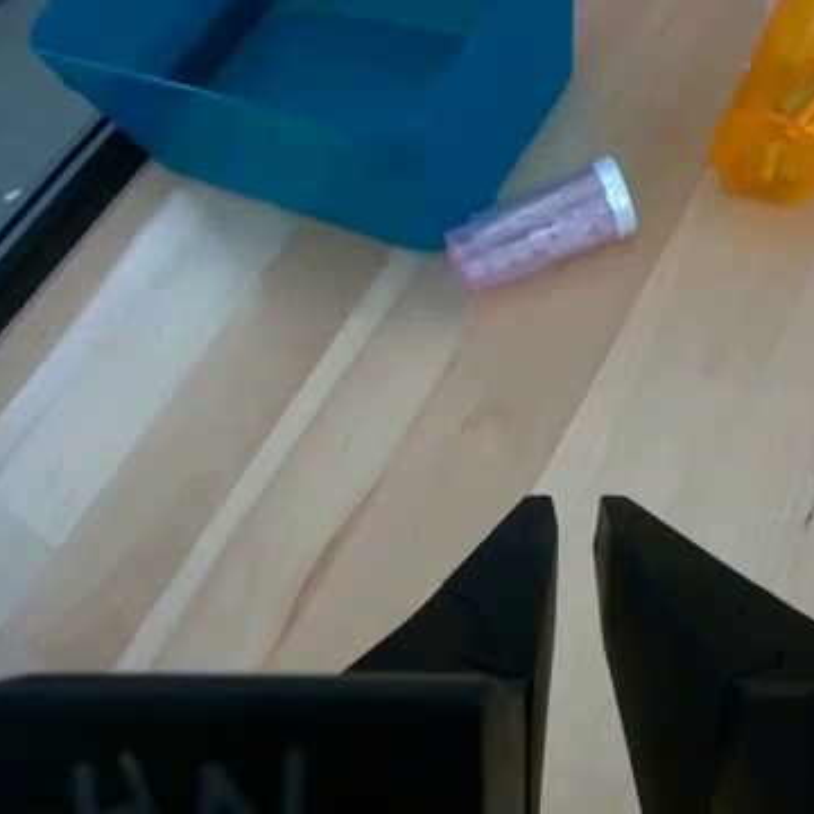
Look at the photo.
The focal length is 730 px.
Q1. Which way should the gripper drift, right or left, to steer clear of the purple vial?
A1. left

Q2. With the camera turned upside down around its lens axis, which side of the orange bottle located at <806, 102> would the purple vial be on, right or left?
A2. right

